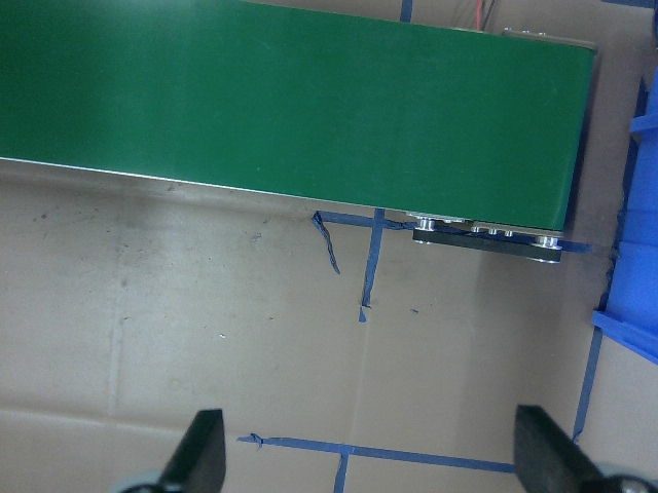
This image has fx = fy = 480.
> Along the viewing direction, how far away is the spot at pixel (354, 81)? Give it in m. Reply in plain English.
The z-distance from the camera to the spot at pixel (354, 81) is 0.390 meters.
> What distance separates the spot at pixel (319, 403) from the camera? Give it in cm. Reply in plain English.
Relative to the camera, the spot at pixel (319, 403) sits at a depth of 49.5 centimeters.
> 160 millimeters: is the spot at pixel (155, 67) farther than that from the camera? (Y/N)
Y
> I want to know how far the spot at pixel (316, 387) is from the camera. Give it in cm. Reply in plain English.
The depth of the spot at pixel (316, 387) is 49.3 centimeters.
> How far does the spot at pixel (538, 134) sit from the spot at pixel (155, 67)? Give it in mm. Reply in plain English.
In the real scene, the spot at pixel (155, 67) and the spot at pixel (538, 134) are separated by 320 millimeters, point to point.
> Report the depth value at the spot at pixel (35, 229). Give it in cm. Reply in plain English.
The camera sees the spot at pixel (35, 229) at a depth of 47.5 centimeters.
